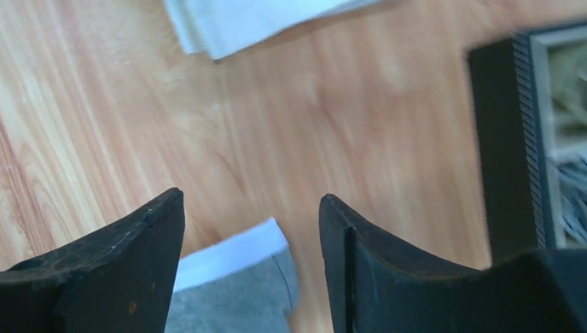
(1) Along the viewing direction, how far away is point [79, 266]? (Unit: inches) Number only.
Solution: 2.9
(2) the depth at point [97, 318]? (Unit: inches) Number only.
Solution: 2.7
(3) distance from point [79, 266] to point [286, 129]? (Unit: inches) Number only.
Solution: 6.1
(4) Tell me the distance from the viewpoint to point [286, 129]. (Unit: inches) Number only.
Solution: 8.5
